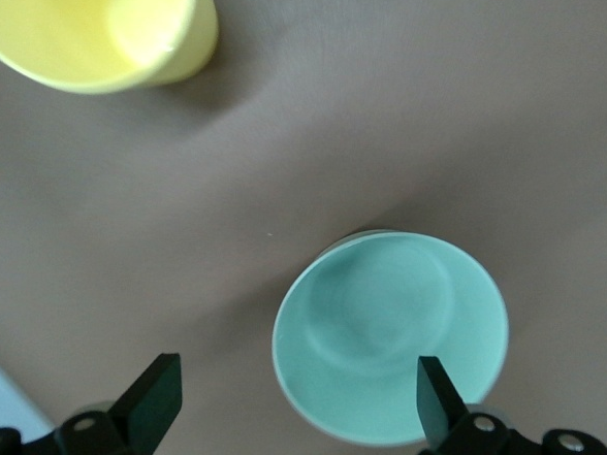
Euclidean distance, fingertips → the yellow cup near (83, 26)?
6.8 inches
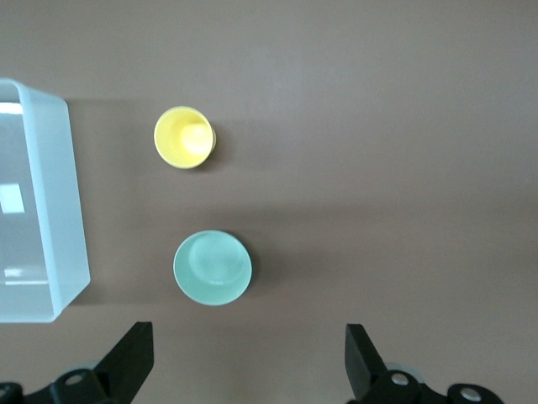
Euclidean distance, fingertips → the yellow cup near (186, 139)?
15.2 inches
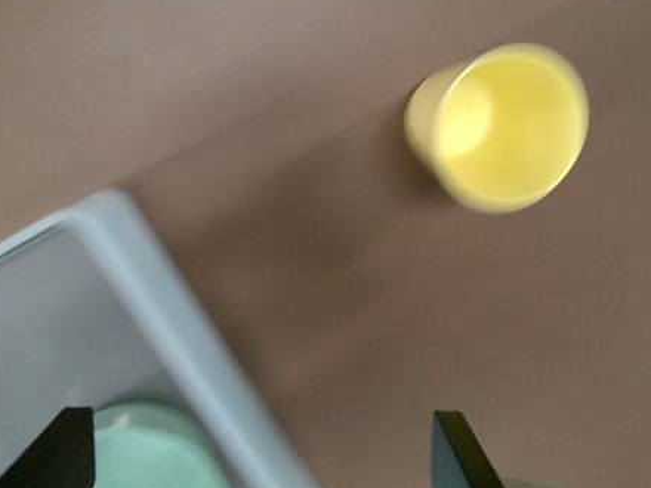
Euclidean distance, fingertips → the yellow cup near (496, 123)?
9.6 inches
